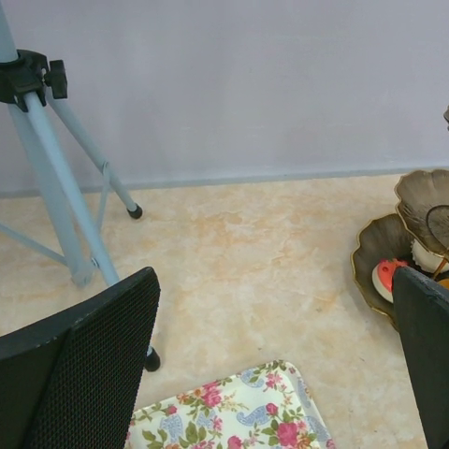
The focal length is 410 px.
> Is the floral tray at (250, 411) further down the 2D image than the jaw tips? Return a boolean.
True
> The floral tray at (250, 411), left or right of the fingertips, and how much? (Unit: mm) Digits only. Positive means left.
28
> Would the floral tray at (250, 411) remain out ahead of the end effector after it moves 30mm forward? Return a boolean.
True
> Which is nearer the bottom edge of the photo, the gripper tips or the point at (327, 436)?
The point at (327, 436)
